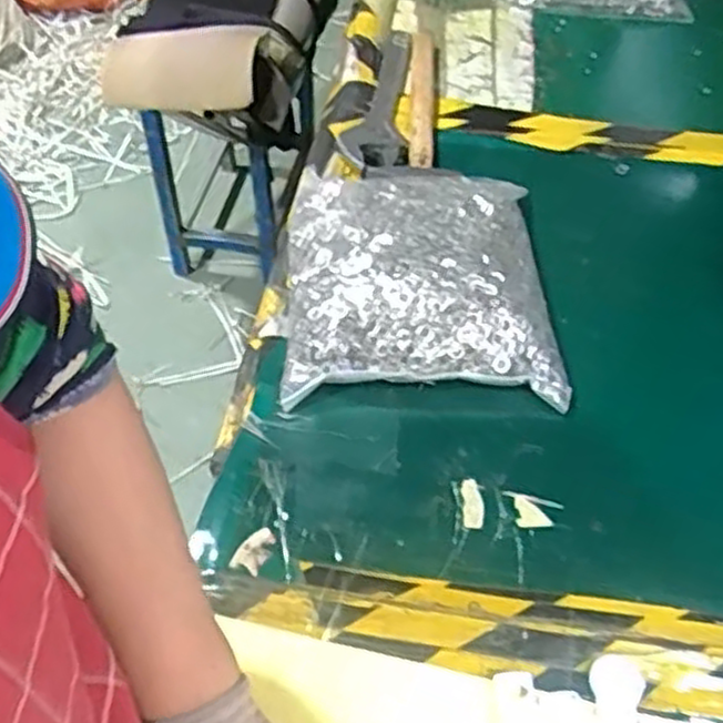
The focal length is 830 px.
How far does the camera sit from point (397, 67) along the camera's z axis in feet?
3.290

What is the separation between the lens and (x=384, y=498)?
2.093 feet

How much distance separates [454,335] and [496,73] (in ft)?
1.532

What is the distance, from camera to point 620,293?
2.697ft

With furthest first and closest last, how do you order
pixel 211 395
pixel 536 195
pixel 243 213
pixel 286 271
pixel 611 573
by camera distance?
1. pixel 243 213
2. pixel 211 395
3. pixel 536 195
4. pixel 286 271
5. pixel 611 573

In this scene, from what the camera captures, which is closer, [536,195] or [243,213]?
[536,195]

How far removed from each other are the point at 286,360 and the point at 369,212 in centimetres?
17.4

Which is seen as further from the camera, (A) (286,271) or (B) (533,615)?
(A) (286,271)

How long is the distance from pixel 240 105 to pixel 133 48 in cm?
20.3

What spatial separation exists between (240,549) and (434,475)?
6.30 inches

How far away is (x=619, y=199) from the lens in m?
0.886

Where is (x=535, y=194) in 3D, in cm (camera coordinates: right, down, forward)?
(18.2, -17.4, 87.0)

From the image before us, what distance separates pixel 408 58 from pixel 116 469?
0.757 meters

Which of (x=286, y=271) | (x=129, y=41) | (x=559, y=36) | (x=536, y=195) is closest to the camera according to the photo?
(x=286, y=271)

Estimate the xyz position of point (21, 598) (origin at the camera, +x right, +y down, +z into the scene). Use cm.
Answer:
(-10.4, 7.3, 25.4)

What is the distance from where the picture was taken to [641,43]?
3.474ft

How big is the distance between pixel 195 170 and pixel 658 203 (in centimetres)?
135.9

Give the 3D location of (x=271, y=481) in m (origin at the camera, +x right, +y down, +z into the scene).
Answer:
(-0.070, 0.093, 0.639)

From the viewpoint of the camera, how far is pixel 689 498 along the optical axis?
0.660m

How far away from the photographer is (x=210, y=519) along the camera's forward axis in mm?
619

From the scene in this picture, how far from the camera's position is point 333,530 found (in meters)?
0.617

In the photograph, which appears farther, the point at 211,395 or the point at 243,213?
the point at 243,213

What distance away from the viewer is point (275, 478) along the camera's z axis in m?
0.641
